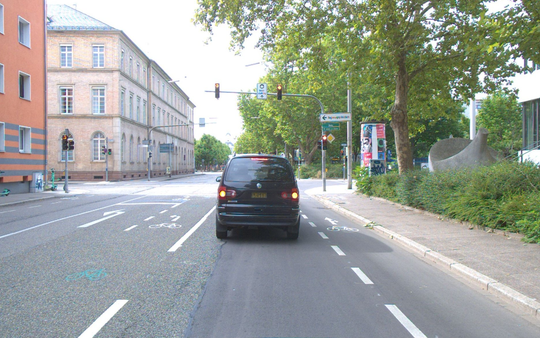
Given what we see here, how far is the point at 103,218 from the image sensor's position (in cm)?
1308

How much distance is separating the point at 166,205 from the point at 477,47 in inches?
464

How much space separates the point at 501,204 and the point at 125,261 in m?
7.43

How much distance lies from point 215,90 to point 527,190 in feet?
64.6

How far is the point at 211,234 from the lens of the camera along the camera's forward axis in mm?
10225

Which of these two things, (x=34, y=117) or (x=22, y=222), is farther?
(x=34, y=117)

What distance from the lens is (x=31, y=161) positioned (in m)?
25.7

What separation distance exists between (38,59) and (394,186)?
21323 mm

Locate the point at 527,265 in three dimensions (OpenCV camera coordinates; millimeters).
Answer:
(3727, 1328, 6748)

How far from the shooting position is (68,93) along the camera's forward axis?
44.6 m

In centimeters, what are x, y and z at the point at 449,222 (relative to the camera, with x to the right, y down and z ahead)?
(446, 126, 1155)

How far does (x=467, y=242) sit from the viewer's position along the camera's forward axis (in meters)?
8.60

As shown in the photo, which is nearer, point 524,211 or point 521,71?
point 524,211

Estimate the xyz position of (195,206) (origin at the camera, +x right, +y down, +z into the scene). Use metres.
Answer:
(-2.73, 1.31, 17.02)

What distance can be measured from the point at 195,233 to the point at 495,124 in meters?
52.0

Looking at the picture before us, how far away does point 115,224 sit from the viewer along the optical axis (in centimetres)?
1173

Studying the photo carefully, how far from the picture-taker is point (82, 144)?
44375 mm

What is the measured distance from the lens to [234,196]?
901cm

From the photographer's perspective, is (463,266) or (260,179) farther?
(260,179)

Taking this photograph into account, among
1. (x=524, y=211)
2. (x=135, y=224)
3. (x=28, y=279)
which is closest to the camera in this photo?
(x=28, y=279)

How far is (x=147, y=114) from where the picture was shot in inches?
2220

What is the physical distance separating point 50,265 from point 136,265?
1300 millimetres

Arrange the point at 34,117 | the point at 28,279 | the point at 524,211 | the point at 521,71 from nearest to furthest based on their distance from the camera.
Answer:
the point at 28,279
the point at 524,211
the point at 521,71
the point at 34,117
